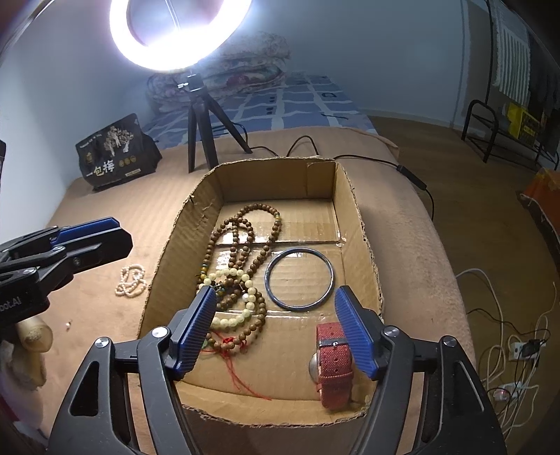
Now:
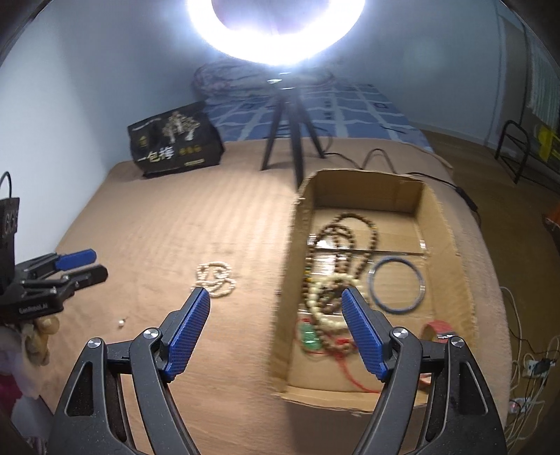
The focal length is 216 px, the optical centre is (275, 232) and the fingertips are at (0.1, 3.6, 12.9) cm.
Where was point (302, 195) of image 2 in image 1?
[192, 193]
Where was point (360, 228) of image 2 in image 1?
[265, 219]
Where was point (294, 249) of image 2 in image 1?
[175, 247]
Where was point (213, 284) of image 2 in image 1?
[130, 285]
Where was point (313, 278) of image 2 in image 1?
[206, 275]
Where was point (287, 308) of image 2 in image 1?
[165, 305]
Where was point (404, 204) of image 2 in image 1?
[318, 189]
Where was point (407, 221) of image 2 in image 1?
[324, 207]
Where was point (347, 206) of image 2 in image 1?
[256, 198]
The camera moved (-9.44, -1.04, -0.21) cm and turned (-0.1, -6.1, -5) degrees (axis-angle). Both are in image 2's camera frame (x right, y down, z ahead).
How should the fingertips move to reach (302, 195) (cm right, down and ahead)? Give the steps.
Same point in image 1: (192, 193)
Lens distortion: small
Corrected for the turn = (192, 193) rotated by (0.1, 6.1, 5) degrees = (221, 188)
Disparity in x = 221 - 302 = -81 px
Pixels from centre = 221 - 275 = -54 px
Depth = (focal length * move right - pixels from centre * move ahead) / disparity = (216 * (-9.44) - (-54) * (-0.21)) / (-81) = (-2039.04 - 11.34) / (-81) = -2050.38 / (-81) = 25.3 cm
Right of the camera = (x - centre x) * depth / focal length = (302 - 275) * 25.3 / 216 = 3.2 cm
Down from the camera = (y - centre y) * depth / focal length = (195 - 232) * 25.3 / 216 = -4.3 cm
From the fingertips = (right, down, depth) - fingertips = (3.2, -4.3, 25.3) - (0.1, 3.6, 12.9) = (3.1, -7.9, 12.4) cm
Between the fingers? no
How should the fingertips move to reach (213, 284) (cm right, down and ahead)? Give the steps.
Same point in image 1: (130, 285)
Lens distortion: too large to triangulate
Depth by eye ≈ 25.4 cm
Right of the camera ≈ -7.7 cm
Down from the camera ≈ 6.4 cm
From the fingertips = (right, down, depth) - fingertips = (-7.7, 6.4, 25.4) - (0.1, 3.6, 12.9) = (-7.8, 2.8, 12.5) cm
Between the fingers? no
